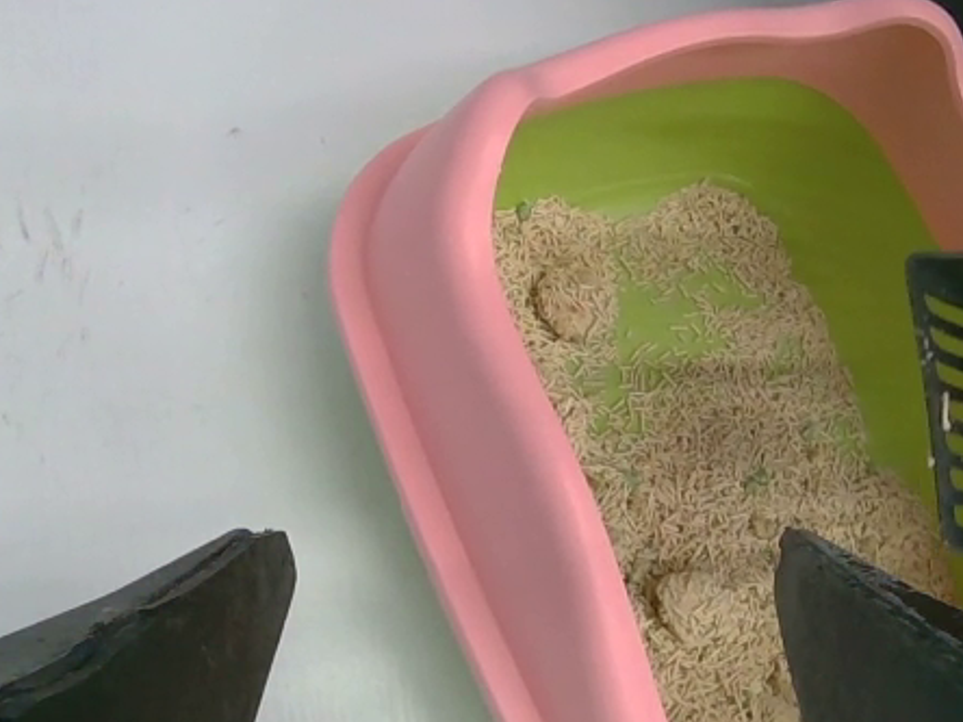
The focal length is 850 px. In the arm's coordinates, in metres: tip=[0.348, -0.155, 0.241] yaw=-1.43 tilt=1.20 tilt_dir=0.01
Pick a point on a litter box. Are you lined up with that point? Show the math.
Litter box: pixel (838, 111)
Going straight down, the gripper lands at: (360, 637)
Gap right in the image ≈ 0.182 m
Gap up in the image ≈ 0.225 m
Image right, in the arm's axes = (cos(yaw), sin(yaw)) = (cos(-1.43), sin(-1.43)) = (0.140, -0.990)
Image up, in the arm's axes = (-sin(yaw), cos(yaw)) = (0.990, 0.140)
Move = gap right × image right + gap up × image up = 0.182 × (0.140, -0.990) + 0.225 × (0.990, 0.140) = (0.248, -0.149) m
Target = tip + move = (0.348, -0.155) + (0.248, -0.149) = (0.596, -0.304) m
Distance to move = √(0.248² + (-0.149)²) = 0.289 m
Lined up (within 0.02 m)? 0.289 ≥ 0.02, so no
